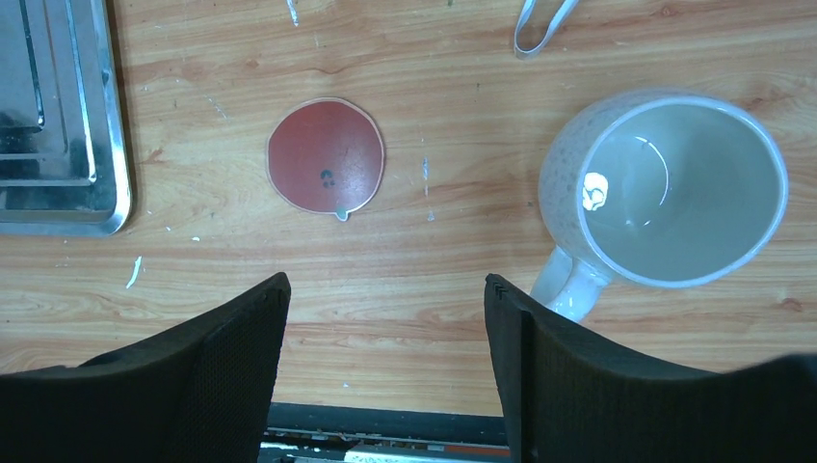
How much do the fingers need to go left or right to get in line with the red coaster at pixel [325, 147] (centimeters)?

left 5 cm

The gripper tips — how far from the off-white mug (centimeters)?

about 19 cm

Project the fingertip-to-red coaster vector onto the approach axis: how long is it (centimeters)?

about 15 cm

